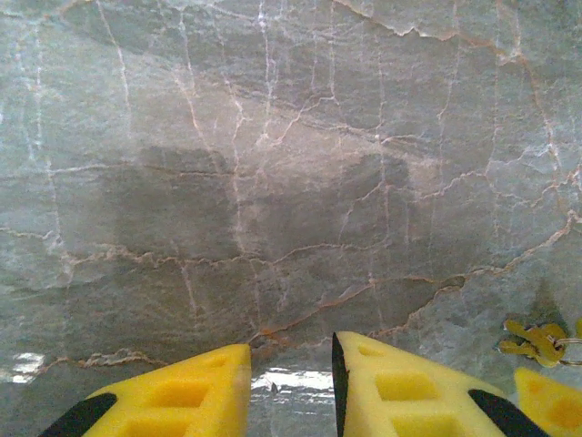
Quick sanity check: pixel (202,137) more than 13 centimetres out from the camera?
no
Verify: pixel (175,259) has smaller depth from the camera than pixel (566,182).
yes
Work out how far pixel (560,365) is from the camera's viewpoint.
14.3 centimetres
